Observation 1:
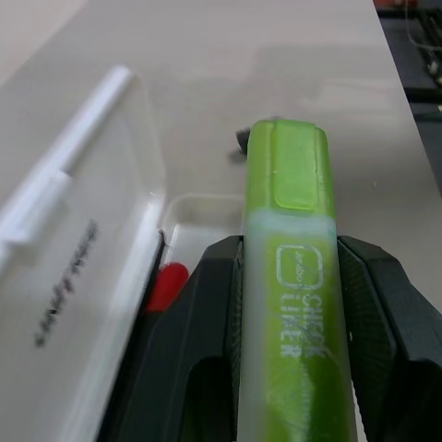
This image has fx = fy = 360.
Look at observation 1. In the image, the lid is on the right.
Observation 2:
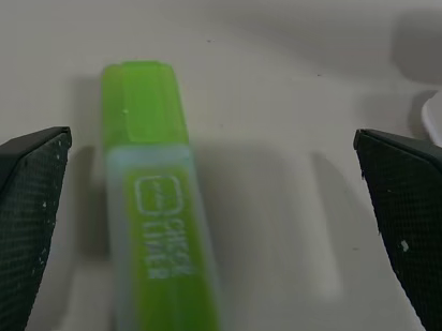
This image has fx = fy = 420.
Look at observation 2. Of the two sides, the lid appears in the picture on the left.
